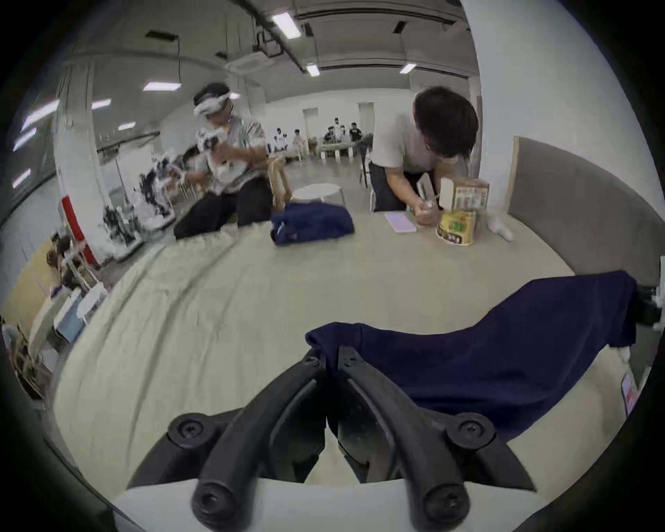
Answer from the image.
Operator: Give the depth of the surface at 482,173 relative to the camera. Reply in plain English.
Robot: It's about 0.973 meters away.
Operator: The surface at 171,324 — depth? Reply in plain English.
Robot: Approximately 0.370 meters.
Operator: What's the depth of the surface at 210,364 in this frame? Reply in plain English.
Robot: Looks like 0.290 meters.
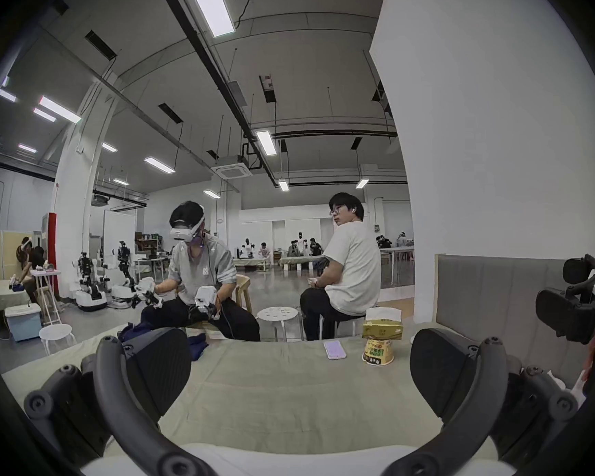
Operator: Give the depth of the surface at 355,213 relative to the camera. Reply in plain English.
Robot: It's about 1.346 meters away.
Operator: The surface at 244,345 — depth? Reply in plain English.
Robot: Approximately 0.835 meters.
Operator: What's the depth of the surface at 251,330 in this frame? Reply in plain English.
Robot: Looks like 1.027 meters.
